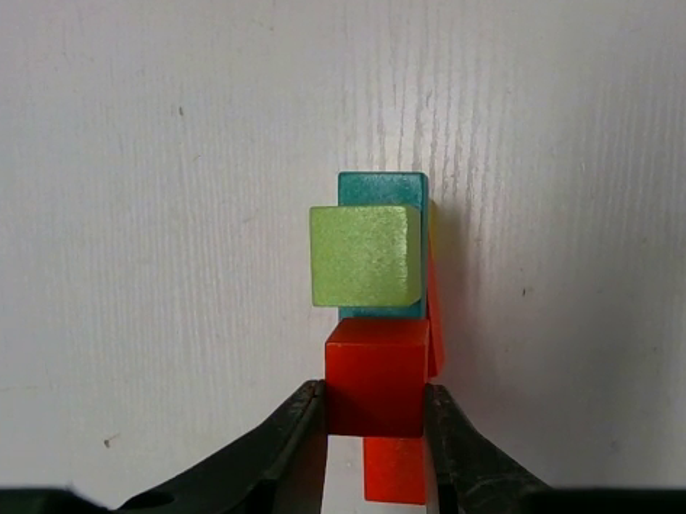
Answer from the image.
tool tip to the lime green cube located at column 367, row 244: 4.0 cm
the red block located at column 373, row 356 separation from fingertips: 1.3 cm
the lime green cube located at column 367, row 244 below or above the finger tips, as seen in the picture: above
